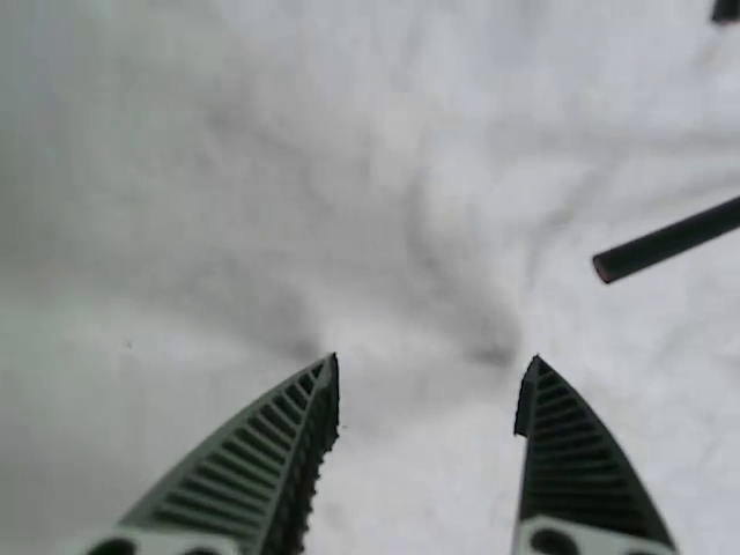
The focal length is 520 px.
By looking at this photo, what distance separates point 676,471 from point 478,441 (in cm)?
6.4

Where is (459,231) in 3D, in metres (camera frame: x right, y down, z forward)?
(0.021, -0.009, 0.113)

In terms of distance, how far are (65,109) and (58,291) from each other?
0.144 feet

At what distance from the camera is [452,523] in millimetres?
172

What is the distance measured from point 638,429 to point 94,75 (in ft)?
0.52

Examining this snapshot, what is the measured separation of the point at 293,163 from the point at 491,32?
0.142 feet

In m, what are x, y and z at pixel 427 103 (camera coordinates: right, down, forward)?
(0.012, -0.032, 0.098)

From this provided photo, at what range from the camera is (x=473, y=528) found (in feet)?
0.57

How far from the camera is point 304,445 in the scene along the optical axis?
101mm

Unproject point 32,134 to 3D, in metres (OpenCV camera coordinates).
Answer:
(-0.062, -0.026, 0.099)

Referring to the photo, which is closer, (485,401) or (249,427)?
(249,427)

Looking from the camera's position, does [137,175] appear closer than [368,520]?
Yes

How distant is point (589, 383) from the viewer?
13.8 cm

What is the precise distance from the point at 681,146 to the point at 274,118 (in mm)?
79

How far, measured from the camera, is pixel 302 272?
4.63 inches

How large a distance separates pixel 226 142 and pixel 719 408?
145 mm

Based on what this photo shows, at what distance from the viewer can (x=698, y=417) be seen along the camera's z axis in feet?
0.48

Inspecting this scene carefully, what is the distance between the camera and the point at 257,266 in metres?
0.12

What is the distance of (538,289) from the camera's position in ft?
0.40

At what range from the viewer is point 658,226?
0.11 meters
